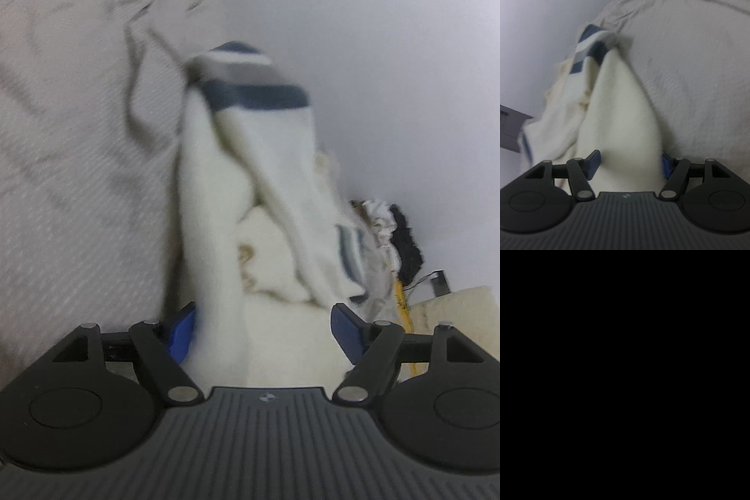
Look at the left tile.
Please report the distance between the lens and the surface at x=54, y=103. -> Approximately 6.2 inches.
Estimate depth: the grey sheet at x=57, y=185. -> 6.0 inches.
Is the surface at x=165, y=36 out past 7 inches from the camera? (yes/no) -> Yes.
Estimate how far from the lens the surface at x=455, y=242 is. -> Close to 52.6 inches.
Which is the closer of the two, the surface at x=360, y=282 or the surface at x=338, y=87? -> I'd say the surface at x=360, y=282.
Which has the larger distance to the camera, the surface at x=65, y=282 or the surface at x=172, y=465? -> The surface at x=65, y=282 is further away.
